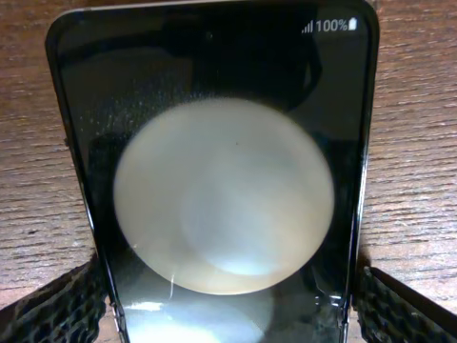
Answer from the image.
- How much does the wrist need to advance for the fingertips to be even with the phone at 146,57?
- 0.2 inches
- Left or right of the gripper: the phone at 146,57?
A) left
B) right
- A)
